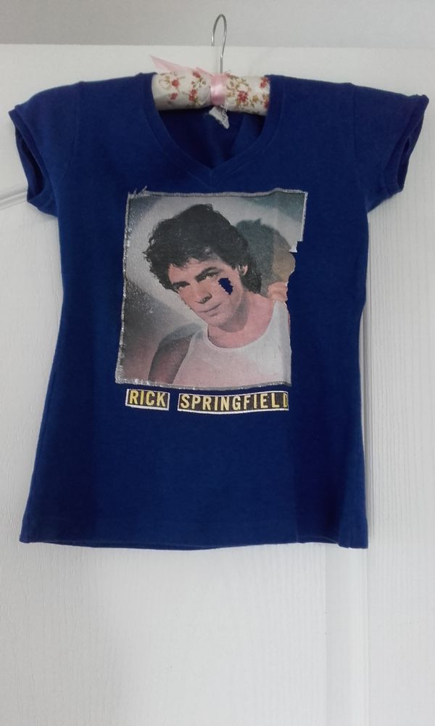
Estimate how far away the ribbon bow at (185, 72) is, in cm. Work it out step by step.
Opposite edges: (154, 65), (225, 83)
Actual size ≈ 9.3 cm
Size in the image = √((225 − 154)² + (83 − 65)²) = 73 px
Focal length ≈ 610 px
Distance from the camera = focal length × actual size / size in the image = 610 × 9.3 / 73 = 77.7 cm
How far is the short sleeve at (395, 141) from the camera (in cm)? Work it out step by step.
Opposite edges: (385, 90), (368, 212)
Actual size ≈ 15.9 cm
Size in the image = √((385 − 368)² + (212 − 90)²) = 123 px
Distance from the camera = focal length × actual size / size in the image = 610 × 15.9 / 123 = 78.9 cm
